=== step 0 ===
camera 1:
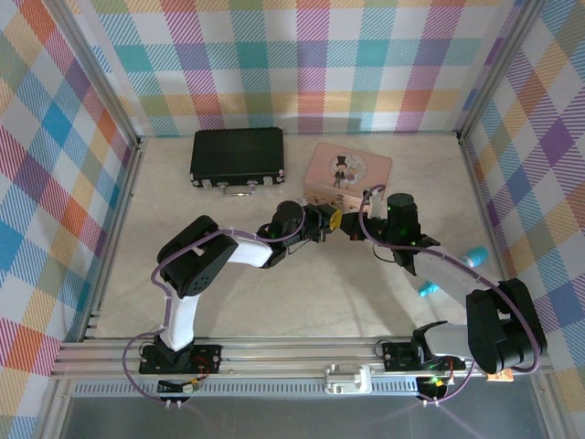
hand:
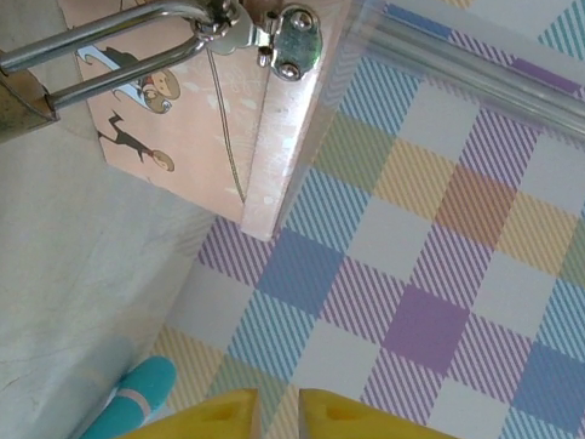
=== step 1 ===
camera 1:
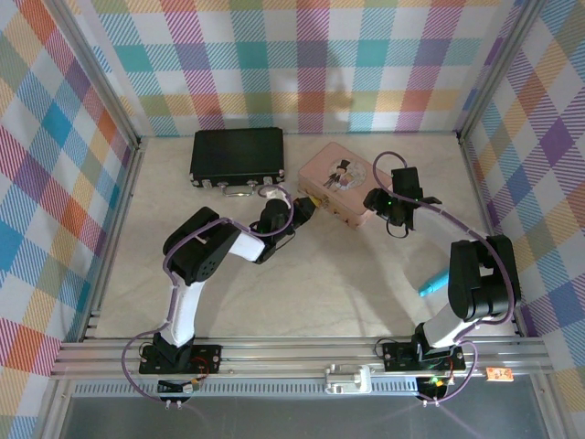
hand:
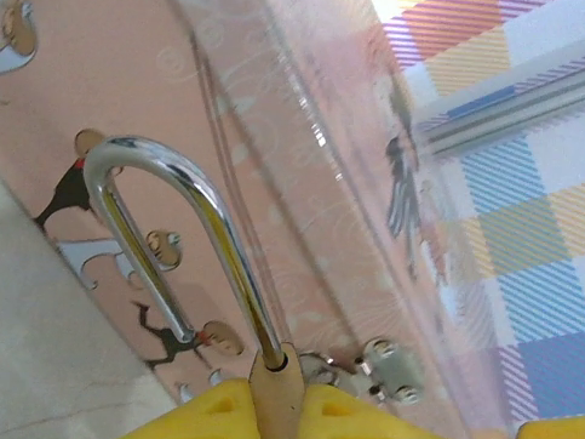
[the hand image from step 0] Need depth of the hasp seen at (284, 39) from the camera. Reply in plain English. Approximately 4.5 inches.
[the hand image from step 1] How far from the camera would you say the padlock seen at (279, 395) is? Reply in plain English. That's 3.3 inches.
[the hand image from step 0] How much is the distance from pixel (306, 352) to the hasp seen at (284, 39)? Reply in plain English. The distance is about 20.6 inches.
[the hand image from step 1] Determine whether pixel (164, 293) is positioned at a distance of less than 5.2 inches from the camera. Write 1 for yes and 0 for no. 1
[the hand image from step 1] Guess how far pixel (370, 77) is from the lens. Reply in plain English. Approximately 6.6 inches.
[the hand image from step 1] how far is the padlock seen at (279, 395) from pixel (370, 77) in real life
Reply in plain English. Roughly 4.7 inches in a straight line.
